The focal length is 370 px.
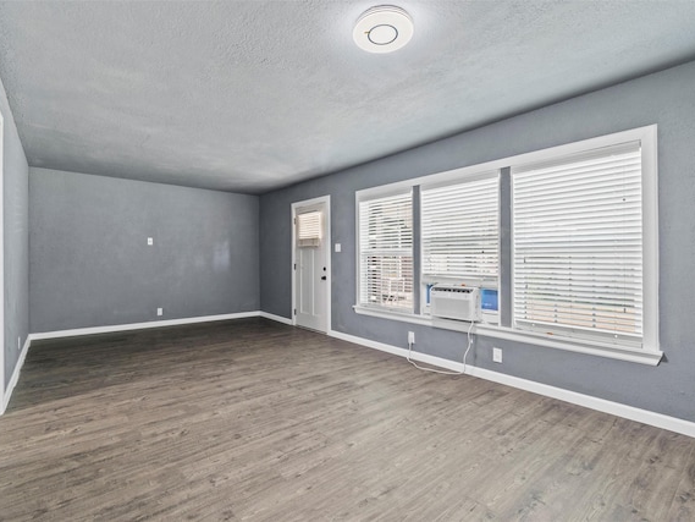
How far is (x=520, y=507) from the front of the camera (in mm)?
1822

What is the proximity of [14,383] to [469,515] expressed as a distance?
3982 mm

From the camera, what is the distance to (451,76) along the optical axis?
2.68 meters

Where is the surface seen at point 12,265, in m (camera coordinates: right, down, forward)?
(-3.17, 0.05, 3.42)

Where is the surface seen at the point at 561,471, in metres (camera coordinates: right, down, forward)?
(1.21, 1.20, 2.14)

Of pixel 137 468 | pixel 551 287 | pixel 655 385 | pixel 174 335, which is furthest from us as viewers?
pixel 174 335

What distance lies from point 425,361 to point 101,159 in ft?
15.8

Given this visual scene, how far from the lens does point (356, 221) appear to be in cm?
511

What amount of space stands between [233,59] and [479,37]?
1.54 meters

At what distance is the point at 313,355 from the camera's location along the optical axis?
14.9ft

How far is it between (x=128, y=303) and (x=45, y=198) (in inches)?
76.1

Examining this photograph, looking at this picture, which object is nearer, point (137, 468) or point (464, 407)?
point (137, 468)

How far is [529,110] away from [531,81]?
1.94 feet

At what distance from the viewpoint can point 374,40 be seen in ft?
7.10

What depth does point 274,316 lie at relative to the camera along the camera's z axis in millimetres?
7102

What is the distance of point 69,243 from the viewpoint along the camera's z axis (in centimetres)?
544

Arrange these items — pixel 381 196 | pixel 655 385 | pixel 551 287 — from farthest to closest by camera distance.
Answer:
pixel 381 196 > pixel 551 287 > pixel 655 385

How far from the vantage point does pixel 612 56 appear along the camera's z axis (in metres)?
2.47

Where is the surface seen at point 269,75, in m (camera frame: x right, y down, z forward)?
(-0.56, -1.32, 2.62)

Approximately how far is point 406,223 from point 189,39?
296cm

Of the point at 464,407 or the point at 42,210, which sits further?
the point at 42,210

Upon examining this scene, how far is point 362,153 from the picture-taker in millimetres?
4533

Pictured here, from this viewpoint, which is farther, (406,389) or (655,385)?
(406,389)
